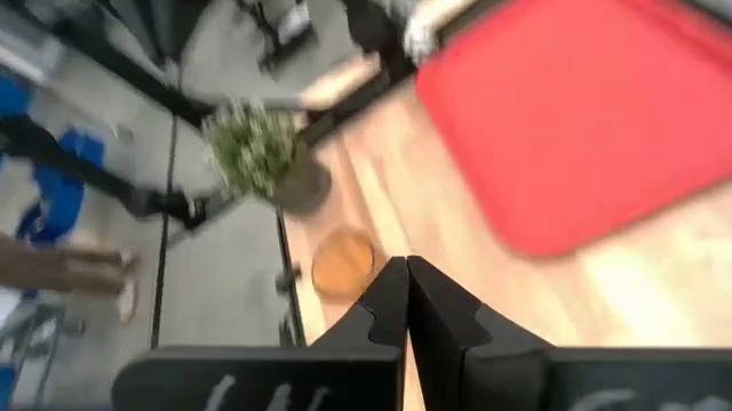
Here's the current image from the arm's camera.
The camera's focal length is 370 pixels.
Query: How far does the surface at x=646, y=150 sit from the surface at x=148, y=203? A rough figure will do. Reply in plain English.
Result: Around 90 cm.
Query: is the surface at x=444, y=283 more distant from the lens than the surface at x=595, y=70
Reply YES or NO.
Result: NO
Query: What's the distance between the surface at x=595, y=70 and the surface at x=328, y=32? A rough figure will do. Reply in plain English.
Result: Just about 227 cm.
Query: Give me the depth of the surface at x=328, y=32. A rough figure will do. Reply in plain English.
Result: 250 cm.
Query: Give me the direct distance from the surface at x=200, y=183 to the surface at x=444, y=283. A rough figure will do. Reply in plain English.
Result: roughly 279 cm
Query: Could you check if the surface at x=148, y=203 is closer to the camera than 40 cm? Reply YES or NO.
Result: NO
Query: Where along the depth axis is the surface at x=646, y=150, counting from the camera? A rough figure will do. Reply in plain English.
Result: Around 46 cm.
